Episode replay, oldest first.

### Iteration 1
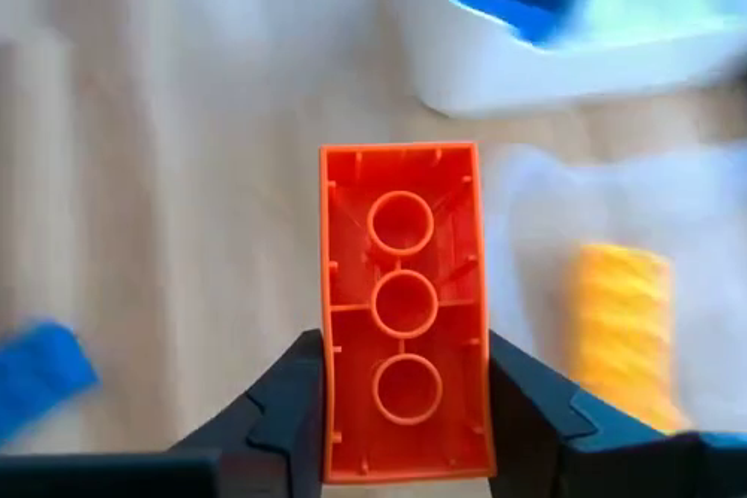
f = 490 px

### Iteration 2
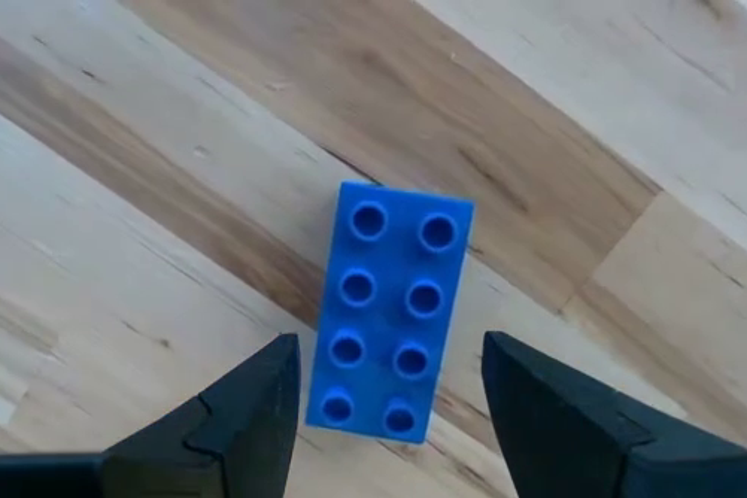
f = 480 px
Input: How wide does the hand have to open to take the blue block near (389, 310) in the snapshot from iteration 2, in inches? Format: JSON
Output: {"answer_in": 1.2}
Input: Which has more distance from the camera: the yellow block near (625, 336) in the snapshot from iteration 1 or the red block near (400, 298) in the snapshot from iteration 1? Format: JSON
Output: {"answer": "yellow block"}
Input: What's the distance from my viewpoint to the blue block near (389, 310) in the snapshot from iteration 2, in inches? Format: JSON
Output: {"answer_in": 4.6}
